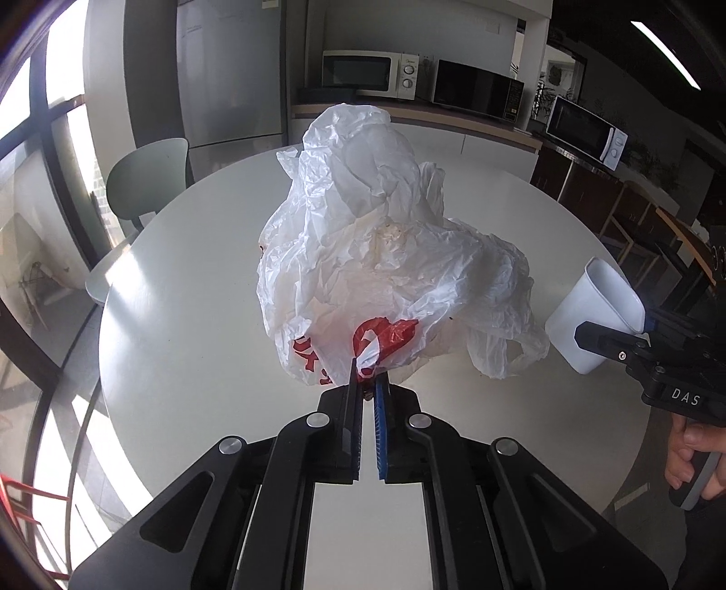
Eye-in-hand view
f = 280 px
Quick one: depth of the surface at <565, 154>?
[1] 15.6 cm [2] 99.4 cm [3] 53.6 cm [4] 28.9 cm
2
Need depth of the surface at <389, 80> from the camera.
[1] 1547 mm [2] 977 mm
2
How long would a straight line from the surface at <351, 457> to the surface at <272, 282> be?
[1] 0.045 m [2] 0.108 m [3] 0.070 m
3
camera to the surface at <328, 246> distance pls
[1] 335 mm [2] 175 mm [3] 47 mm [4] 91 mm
4
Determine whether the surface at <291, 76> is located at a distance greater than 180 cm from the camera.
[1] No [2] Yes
1
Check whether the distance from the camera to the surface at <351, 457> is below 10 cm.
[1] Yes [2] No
1
